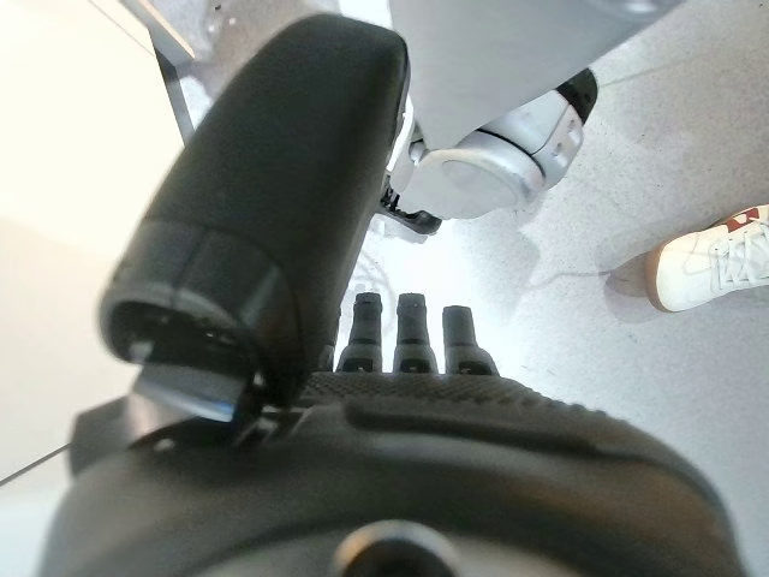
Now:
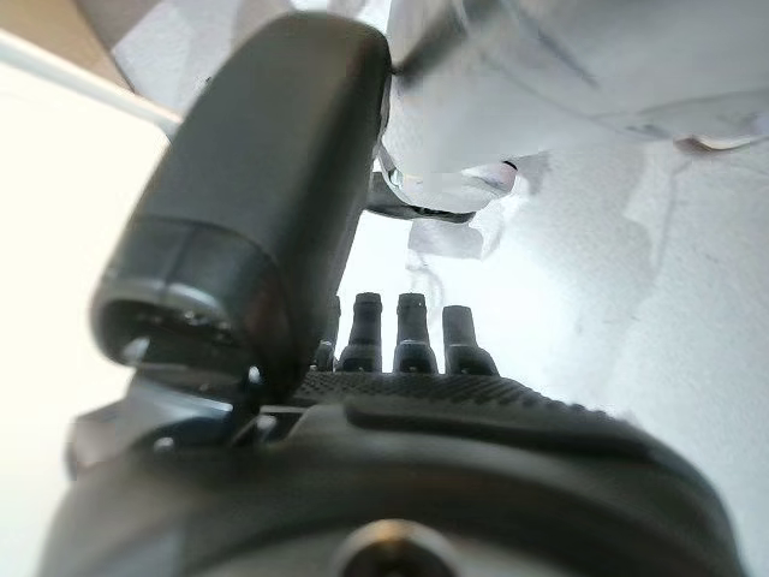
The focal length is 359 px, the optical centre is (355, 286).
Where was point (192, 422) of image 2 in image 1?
moved
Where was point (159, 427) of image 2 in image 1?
moved
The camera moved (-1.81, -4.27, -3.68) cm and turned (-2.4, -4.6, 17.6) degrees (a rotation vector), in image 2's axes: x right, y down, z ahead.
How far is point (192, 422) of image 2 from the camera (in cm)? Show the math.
In image 1: it moved, so can't triangulate
Depth ≈ 5.6 cm
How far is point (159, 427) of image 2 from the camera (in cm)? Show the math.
In image 1: it moved, so can't triangulate
Depth ≈ 5.6 cm
